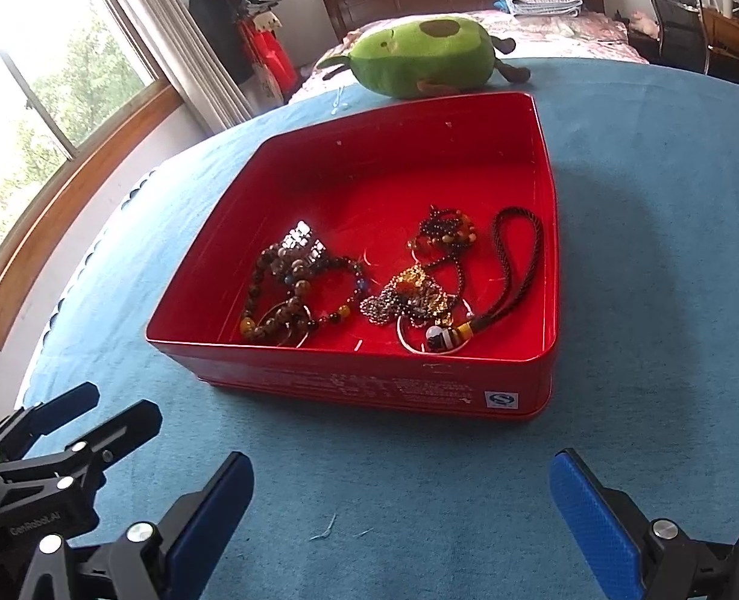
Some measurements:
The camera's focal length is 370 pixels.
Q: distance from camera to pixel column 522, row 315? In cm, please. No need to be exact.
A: That's 20 cm.
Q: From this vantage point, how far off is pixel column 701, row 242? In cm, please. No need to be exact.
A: Looks like 18 cm.
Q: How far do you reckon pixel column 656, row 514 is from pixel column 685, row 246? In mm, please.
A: Somewhere around 181 mm.
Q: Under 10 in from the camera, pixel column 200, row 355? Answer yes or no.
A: yes
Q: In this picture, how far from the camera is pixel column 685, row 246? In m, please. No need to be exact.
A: Close to 0.19 m.
